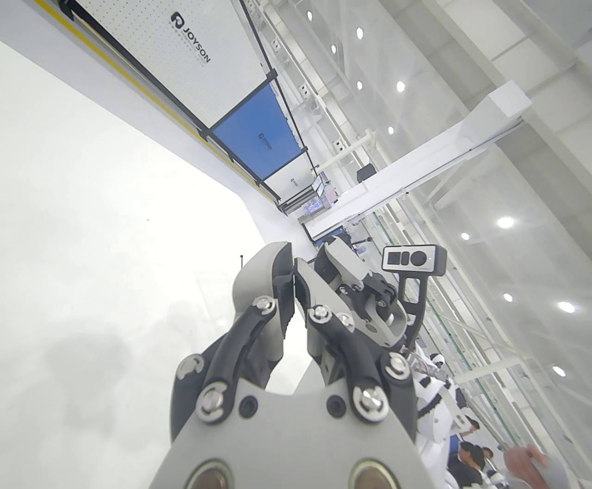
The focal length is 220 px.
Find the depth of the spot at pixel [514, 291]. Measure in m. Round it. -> 3.3 m
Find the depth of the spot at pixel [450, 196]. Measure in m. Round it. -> 3.7 m
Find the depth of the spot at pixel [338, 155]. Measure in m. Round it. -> 4.2 m
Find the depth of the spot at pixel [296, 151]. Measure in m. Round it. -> 3.0 m
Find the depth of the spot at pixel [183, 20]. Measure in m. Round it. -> 1.4 m
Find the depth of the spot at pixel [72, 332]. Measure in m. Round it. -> 0.2 m
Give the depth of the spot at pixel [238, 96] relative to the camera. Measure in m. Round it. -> 2.0 m
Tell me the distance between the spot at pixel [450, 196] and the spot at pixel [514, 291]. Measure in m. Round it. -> 1.9 m
